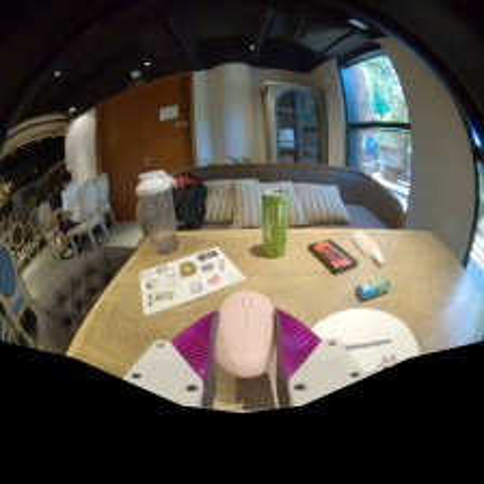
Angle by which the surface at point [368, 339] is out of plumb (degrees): 89
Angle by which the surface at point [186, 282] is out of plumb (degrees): 88
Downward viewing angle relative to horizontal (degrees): 29
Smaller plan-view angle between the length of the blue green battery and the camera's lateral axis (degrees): 4
